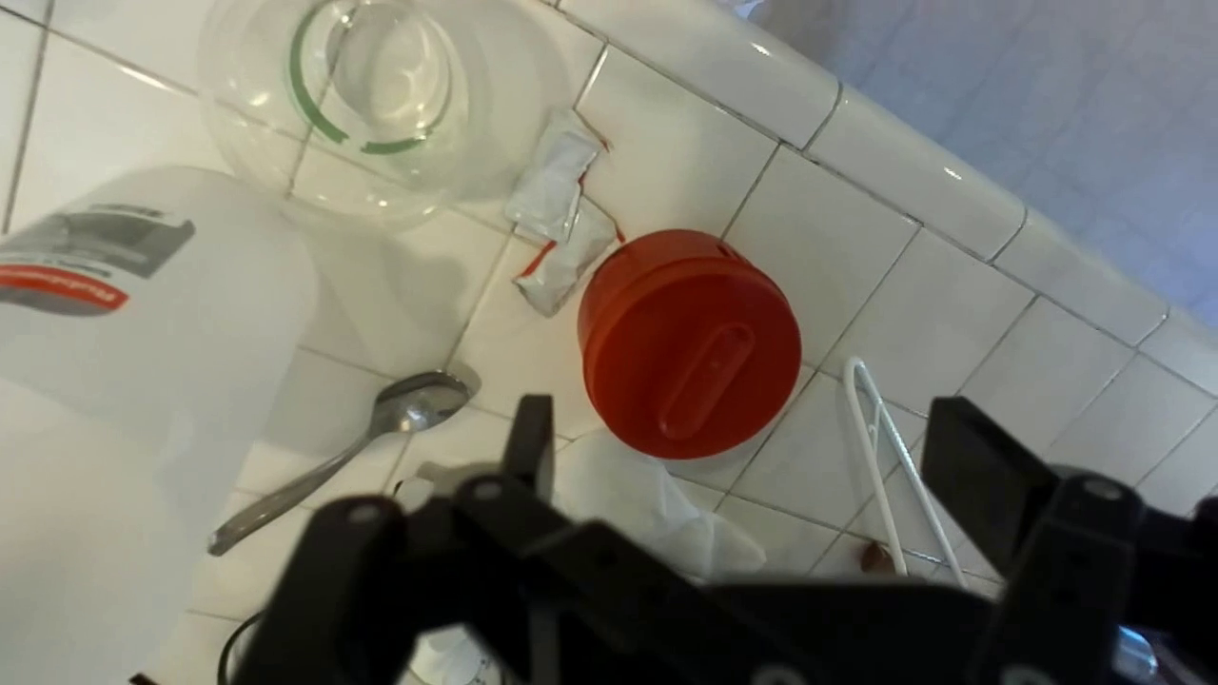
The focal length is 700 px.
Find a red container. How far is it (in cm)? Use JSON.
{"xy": [687, 320], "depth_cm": 35.5}
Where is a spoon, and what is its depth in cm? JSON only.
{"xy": [424, 398], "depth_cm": 39.9}
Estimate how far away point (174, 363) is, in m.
0.218
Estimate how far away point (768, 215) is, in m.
0.406
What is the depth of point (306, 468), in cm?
43.4
